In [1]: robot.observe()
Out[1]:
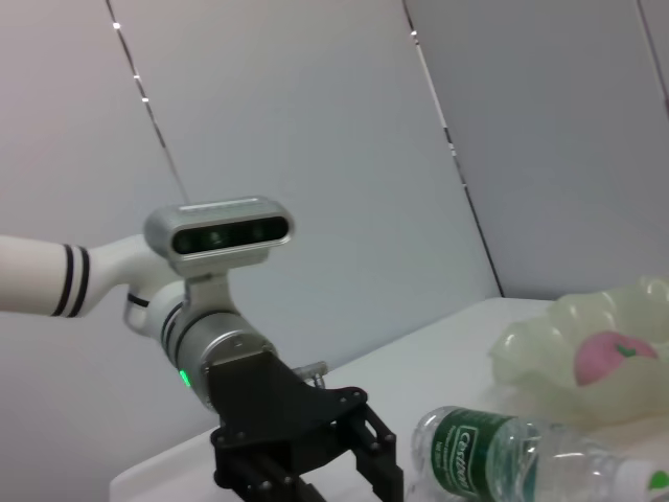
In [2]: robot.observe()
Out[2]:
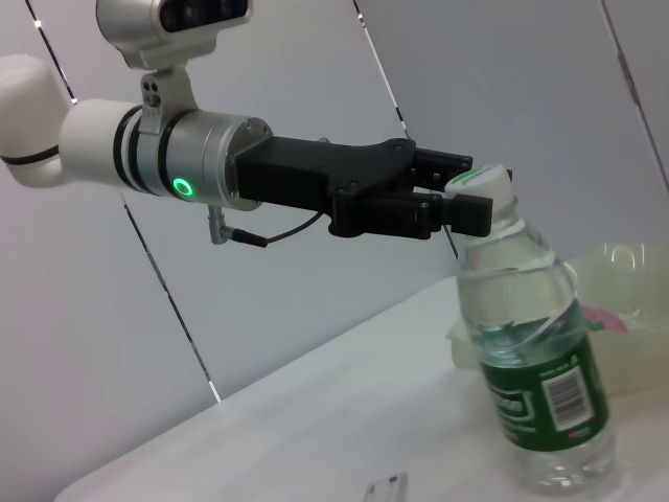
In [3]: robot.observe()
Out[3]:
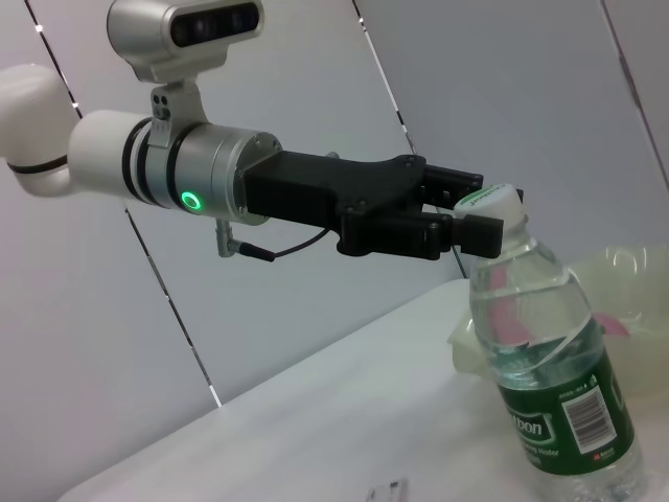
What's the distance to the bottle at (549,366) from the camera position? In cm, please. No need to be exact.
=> 33 centimetres
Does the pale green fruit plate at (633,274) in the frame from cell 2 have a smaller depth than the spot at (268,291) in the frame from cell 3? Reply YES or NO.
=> YES
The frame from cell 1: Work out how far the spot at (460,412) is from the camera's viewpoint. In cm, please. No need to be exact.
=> 45 centimetres
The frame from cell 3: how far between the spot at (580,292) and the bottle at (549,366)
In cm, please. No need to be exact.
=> 4 centimetres
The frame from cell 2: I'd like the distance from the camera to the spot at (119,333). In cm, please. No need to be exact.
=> 79 centimetres
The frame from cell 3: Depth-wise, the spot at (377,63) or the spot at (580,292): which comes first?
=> the spot at (580,292)
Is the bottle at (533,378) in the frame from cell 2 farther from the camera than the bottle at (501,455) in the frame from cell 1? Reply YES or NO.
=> NO
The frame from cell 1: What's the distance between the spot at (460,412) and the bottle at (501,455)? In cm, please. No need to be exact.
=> 6 centimetres
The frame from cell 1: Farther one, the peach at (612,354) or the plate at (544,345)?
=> the plate
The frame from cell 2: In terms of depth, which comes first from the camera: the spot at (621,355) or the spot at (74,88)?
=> the spot at (621,355)
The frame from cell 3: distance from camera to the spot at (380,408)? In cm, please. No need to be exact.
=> 60 centimetres
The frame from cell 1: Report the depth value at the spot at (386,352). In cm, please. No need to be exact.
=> 91 centimetres
